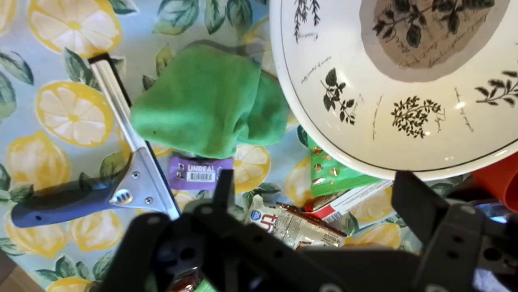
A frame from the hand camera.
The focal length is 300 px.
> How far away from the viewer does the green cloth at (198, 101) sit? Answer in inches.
approx. 11.2 inches
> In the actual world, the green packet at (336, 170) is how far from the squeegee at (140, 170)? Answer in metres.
approx. 0.228 metres
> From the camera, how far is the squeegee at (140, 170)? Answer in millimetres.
approx. 337 millimetres
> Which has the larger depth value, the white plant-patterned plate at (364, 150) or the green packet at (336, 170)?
the green packet
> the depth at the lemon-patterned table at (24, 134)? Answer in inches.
approx. 12.6 inches
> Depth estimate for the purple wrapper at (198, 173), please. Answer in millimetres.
approx. 350 millimetres
